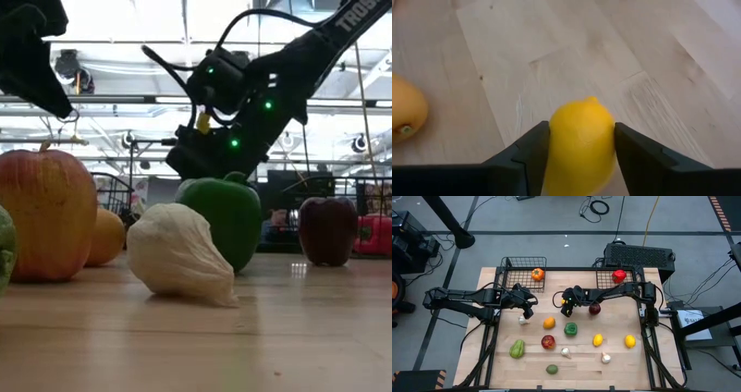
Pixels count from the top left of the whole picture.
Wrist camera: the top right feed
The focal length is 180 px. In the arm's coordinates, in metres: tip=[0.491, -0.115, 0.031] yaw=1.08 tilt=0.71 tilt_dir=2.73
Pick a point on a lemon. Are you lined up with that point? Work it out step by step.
Lemon: at (582, 146)
Spot straight below the gripper: (584, 128)
Offset right in the picture ≈ -0.002 m
Offset up in the picture ≈ -0.011 m
Picture right, in the arm's axes = (cos(yaw), sin(yaw)) = (cos(1.08), sin(1.08)) = (0.471, 0.882)
Picture up, in the arm's axes = (-sin(yaw), cos(yaw)) = (-0.882, 0.471)
Move = offset right * picture right + offset up * picture up = -0.002 * (0.471, 0.882) + (-0.011) * (-0.882, 0.471) = (0.009, -0.007) m
Target = tip + move = (0.491, -0.115) + (0.009, -0.007) = (0.500, -0.122) m
Distance to move = sqrt(0.009^2 + (-0.007)^2) = 0.011 m
Lined up (within 0.02 m)? 0.011 < 0.02, so yes
